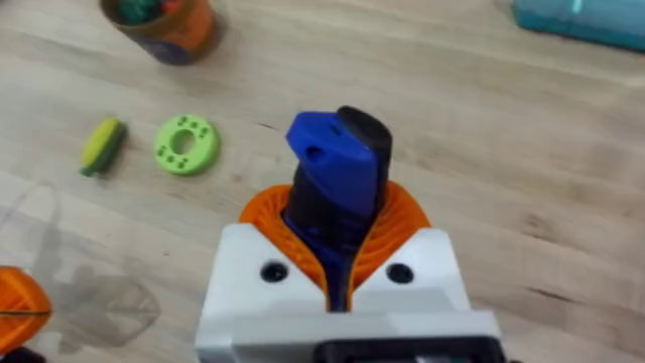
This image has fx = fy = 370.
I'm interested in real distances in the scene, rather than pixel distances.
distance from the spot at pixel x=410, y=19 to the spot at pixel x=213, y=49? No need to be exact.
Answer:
31 cm.
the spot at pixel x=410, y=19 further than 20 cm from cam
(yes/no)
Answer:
Yes.
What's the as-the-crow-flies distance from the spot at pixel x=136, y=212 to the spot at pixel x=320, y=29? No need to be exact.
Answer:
38 cm.
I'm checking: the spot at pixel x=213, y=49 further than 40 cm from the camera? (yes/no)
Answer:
Yes.
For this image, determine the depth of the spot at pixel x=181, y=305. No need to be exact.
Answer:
47 cm.
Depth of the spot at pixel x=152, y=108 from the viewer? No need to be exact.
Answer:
56 cm.
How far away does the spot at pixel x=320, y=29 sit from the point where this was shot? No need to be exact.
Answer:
57 cm.
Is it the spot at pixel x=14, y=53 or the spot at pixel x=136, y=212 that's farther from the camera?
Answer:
The spot at pixel x=14, y=53.
